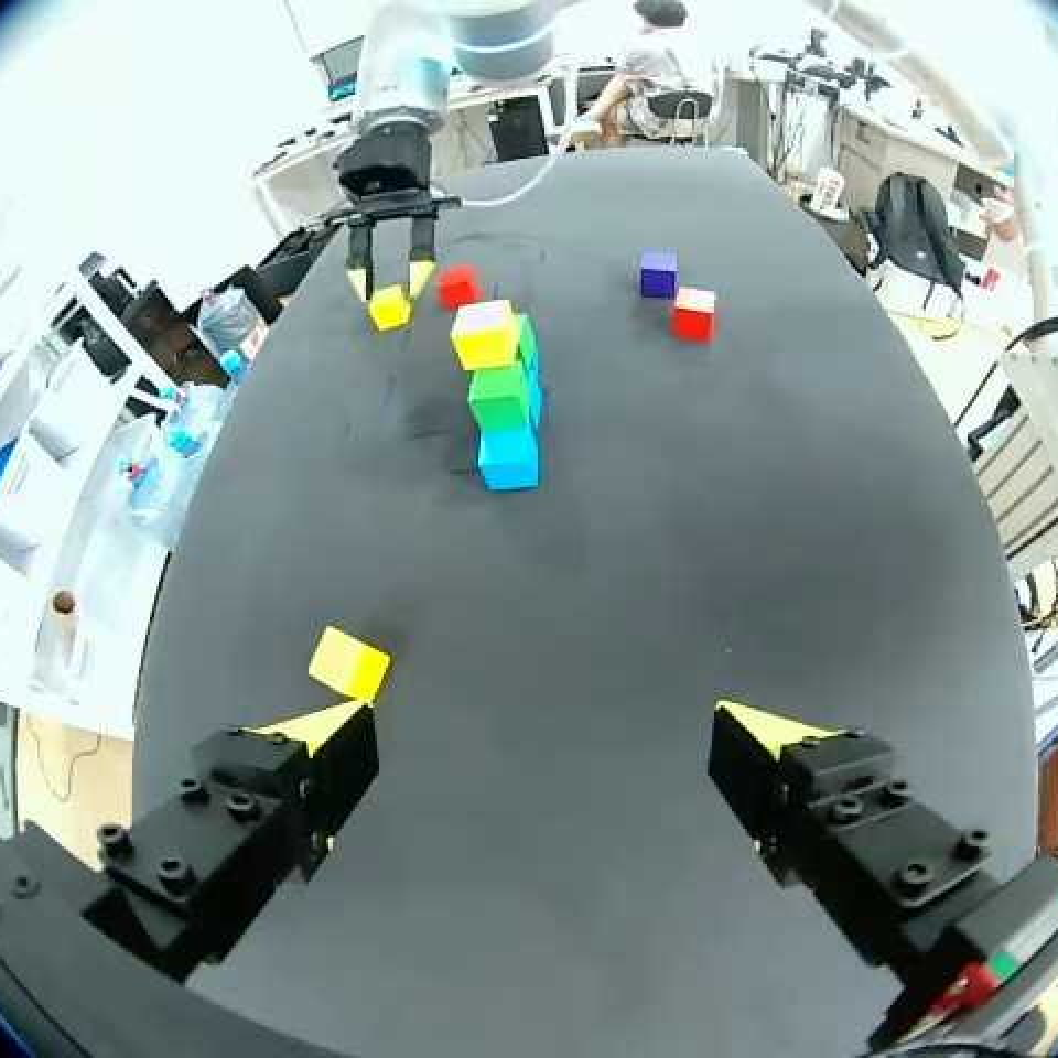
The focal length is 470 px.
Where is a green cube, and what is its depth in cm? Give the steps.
Location: (499, 397)
Edges: (468, 399), (527, 394)
Size in pixels = √((527 - 468)² + (399 - 394)²) = 59 px
Real size ≈ 3.4 cm
Distance = focal length · real size / size in pixels = 470 · 3.4 / 59 = 27.1 cm
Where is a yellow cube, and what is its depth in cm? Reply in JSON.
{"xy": [351, 666], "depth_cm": 22.8}
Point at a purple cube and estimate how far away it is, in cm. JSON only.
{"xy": [660, 265], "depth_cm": 33.6}
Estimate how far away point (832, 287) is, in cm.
34.4
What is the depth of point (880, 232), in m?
1.13
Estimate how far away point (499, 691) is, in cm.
24.0
